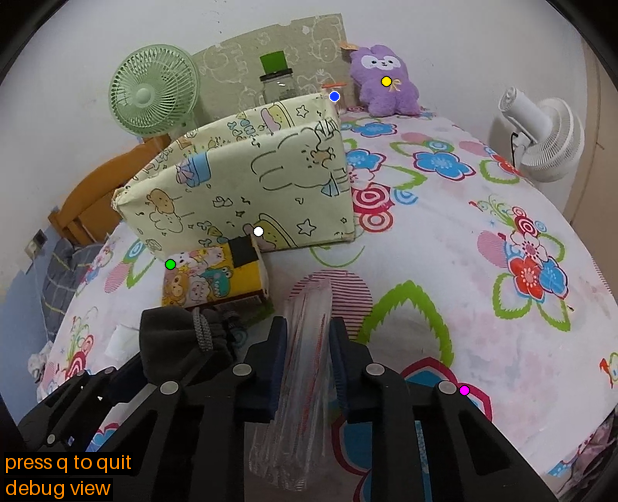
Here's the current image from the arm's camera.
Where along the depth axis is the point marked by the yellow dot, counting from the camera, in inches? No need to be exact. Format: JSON {"value_in": 15}
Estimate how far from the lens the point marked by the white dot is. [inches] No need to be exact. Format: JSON {"value_in": 7}
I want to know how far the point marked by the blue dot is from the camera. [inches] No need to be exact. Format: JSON {"value_in": 17}
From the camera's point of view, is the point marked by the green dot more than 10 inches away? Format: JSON {"value": false}
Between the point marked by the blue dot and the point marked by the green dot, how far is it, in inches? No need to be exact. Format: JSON {"value_in": 20}
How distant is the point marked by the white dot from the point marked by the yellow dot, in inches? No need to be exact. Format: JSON {"value_in": 18}
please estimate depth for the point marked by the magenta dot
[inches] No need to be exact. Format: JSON {"value_in": 4}
